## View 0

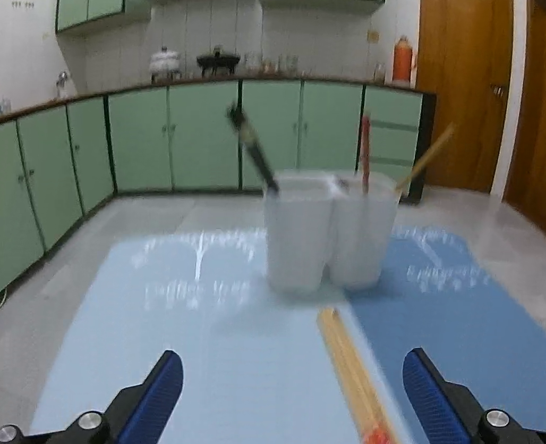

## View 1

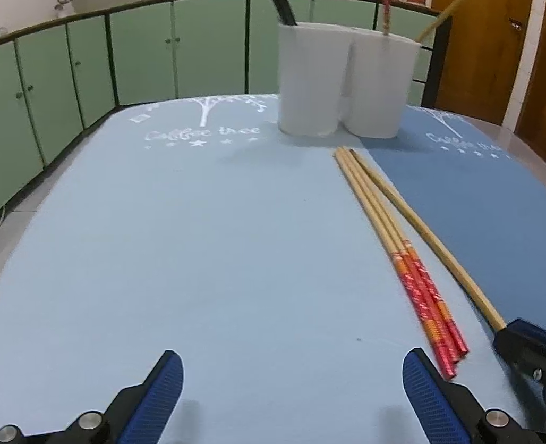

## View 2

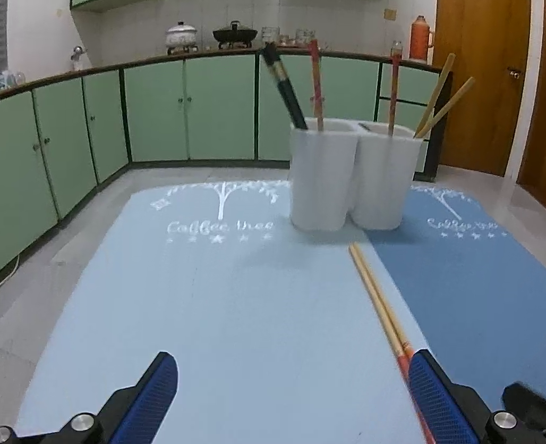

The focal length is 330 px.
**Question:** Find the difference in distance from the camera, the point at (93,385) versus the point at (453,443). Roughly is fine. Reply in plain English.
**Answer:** Around 5 inches deeper.

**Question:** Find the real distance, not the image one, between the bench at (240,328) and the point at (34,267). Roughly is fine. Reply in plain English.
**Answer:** Around 55 inches, point to point.

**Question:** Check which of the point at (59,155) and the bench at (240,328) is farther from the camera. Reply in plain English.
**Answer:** Probably the point at (59,155).

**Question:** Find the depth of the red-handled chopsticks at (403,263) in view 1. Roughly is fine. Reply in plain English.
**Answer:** It's 8 inches away.

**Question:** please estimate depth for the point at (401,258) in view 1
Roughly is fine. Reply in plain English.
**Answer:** Around 8 inches.

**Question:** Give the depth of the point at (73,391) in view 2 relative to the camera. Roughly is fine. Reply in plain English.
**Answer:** About 7 inches.

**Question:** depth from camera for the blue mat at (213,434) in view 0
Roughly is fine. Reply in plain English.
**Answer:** The depth is 8 inches.

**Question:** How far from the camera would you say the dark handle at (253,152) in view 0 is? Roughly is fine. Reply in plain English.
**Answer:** 12 inches.

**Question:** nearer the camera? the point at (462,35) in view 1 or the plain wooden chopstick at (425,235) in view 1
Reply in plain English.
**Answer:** The plain wooden chopstick at (425,235) in view 1 is nearer the lens.

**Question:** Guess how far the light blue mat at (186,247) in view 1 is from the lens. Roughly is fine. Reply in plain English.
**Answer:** Its depth is about 8 inches.

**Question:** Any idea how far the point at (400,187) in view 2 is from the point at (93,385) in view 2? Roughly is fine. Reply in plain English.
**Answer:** 15 inches

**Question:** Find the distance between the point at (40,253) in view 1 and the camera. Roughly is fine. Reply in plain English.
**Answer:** 8 inches from the camera.

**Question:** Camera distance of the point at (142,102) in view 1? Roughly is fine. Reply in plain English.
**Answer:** Estimated at 80 inches.

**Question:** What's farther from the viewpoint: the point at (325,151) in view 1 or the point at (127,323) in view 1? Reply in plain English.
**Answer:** The point at (325,151) in view 1 is more distant.

